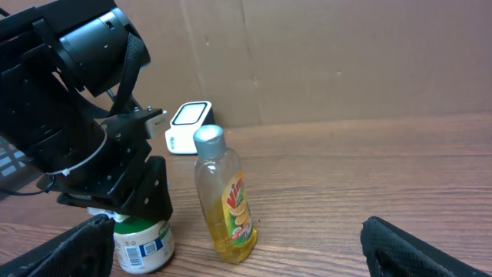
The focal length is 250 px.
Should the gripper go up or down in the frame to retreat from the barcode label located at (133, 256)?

Up

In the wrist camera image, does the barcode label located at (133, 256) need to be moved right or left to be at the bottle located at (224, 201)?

Right

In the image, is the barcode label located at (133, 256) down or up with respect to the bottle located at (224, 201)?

Down

